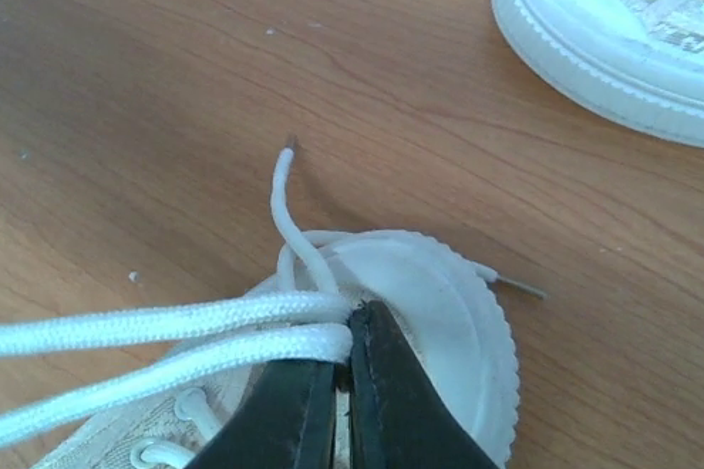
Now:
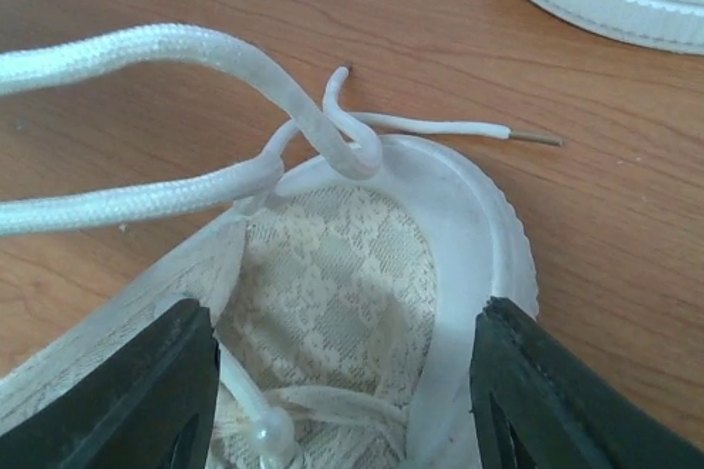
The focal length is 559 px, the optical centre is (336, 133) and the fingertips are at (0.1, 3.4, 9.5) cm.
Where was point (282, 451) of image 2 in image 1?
out of view
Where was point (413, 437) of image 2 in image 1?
out of view
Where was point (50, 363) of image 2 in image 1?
[81, 455]
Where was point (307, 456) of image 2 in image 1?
out of view
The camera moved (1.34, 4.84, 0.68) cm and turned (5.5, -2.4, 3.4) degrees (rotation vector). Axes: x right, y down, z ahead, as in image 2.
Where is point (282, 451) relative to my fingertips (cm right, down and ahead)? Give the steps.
In image 1: out of view, so can't triangulate
Estimated depth ≈ 11.4 cm
Right of the camera = (x − centre x) × depth ÷ focal length = (282 − 336) × 11.4 ÷ 559 = -1.1 cm
Down from the camera = (y − centre y) × depth ÷ focal length = (451 − 133) × 11.4 ÷ 559 = 6.5 cm
From the fingertips = (right, down, depth) − fingertips = (-1.1, 6.5, 11.4) − (0.1, 3.4, 9.5) = (-1.2, 3.1, 1.9) cm
Is that point where the fingertips would close? no
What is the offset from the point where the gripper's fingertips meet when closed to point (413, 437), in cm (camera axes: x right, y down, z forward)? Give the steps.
In image 1: out of view, so can't triangulate
Estimated depth ≈ 11.7 cm
Right of the camera = (x − centre x) × depth ÷ focal length = (413 − 336) × 11.7 ÷ 559 = 1.6 cm
Down from the camera = (y − centre y) × depth ÷ focal length = (437 − 133) × 11.7 ÷ 559 = 6.4 cm
From the fingertips = (right, down, depth) − fingertips = (1.6, 6.4, 11.7) − (0.1, 3.4, 9.5) = (1.5, 3.0, 2.2) cm
Is that point where the fingertips would close? no
